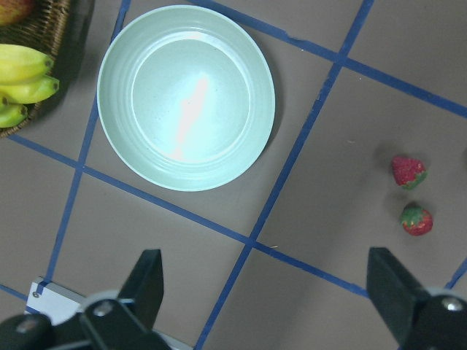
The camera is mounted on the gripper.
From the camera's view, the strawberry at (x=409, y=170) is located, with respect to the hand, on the right.
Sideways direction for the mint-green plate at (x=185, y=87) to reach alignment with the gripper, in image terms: right.
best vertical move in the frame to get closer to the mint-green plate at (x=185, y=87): up
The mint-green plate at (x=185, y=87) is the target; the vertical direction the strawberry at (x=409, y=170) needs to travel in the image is up.
